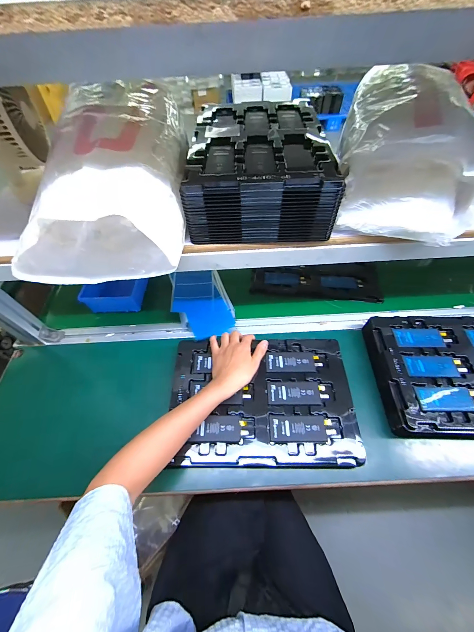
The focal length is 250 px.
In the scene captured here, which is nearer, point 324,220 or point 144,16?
point 144,16

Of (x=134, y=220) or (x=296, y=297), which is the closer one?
(x=134, y=220)

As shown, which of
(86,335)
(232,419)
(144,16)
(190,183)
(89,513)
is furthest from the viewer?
(86,335)

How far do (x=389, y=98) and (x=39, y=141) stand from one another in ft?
1.961

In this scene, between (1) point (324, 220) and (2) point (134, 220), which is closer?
(2) point (134, 220)

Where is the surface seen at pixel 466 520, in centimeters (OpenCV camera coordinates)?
(61.0, 54.4, 67.6)

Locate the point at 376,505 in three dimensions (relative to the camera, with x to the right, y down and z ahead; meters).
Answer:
(0.464, 0.629, 0.844)

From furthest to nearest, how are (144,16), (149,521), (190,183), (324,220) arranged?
1. (149,521)
2. (324,220)
3. (190,183)
4. (144,16)

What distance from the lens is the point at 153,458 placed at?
370 mm

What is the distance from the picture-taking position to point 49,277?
0.373 meters

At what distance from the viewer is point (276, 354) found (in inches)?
20.55

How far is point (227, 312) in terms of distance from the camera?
58.2 cm

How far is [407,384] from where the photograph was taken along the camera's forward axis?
45.3 centimetres

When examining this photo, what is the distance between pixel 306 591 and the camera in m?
0.441

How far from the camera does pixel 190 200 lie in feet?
1.222

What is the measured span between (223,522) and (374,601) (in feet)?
2.354

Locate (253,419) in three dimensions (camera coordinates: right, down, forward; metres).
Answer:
(0.029, 0.183, 0.450)

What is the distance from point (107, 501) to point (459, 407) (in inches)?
22.05

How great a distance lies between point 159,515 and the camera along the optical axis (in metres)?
0.857

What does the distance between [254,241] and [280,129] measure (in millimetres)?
202

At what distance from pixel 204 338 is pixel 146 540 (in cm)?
82.3

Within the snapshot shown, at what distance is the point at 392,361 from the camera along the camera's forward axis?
1.587ft

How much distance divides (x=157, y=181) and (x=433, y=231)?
41.1 cm
